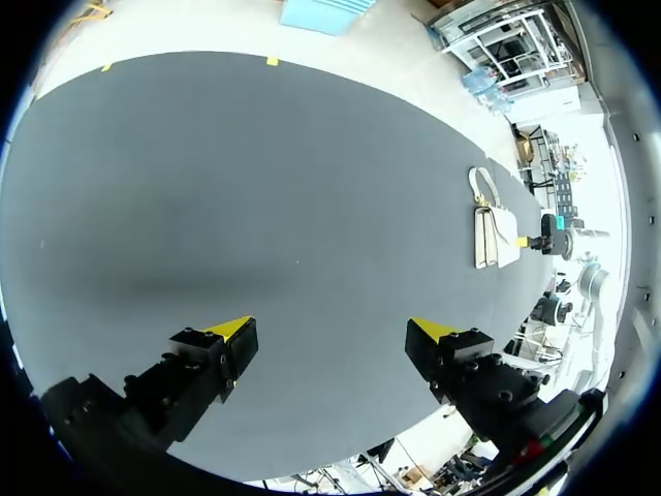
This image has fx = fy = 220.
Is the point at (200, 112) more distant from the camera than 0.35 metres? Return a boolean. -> False
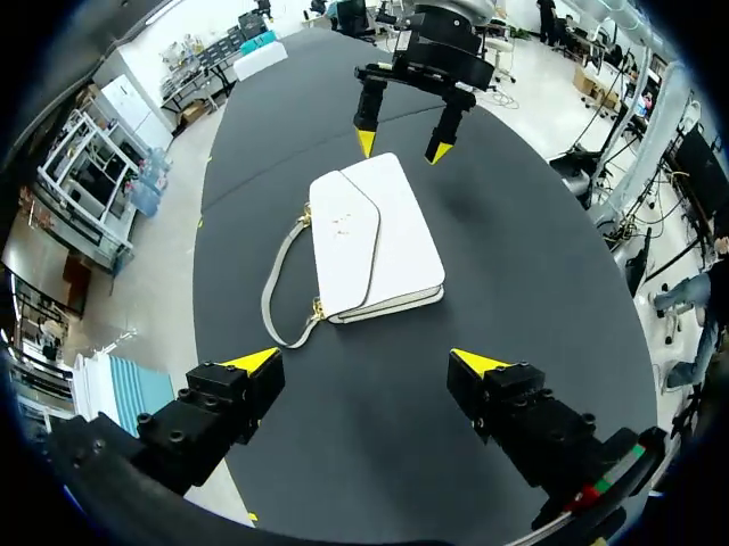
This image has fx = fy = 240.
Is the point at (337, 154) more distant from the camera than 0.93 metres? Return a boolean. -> False
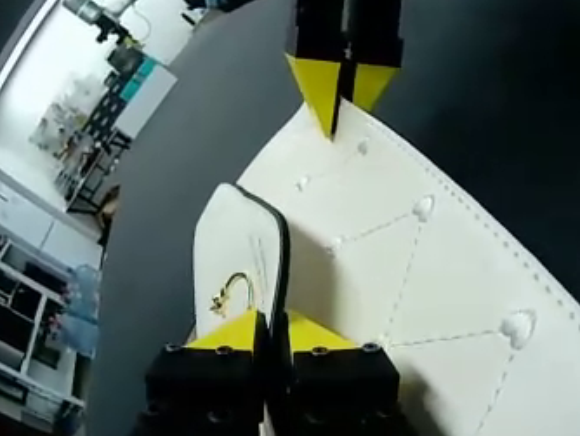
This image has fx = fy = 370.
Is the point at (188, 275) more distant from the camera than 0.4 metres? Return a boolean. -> False
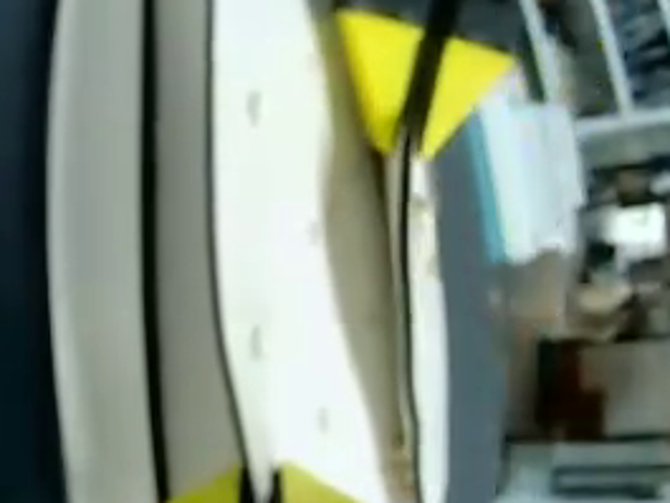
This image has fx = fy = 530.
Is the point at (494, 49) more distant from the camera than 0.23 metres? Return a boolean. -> False
